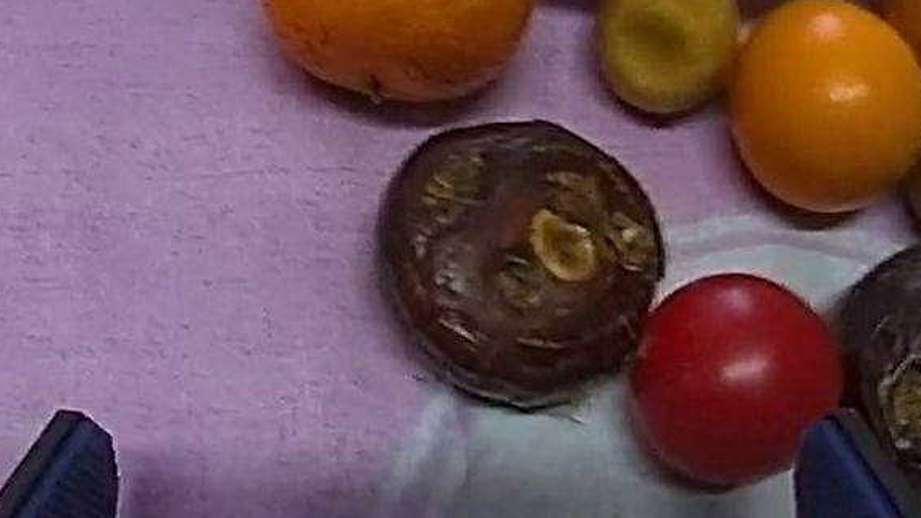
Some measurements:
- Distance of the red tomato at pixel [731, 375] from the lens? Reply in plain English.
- It's 5.1 inches away.
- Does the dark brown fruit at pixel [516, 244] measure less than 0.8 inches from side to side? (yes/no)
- no
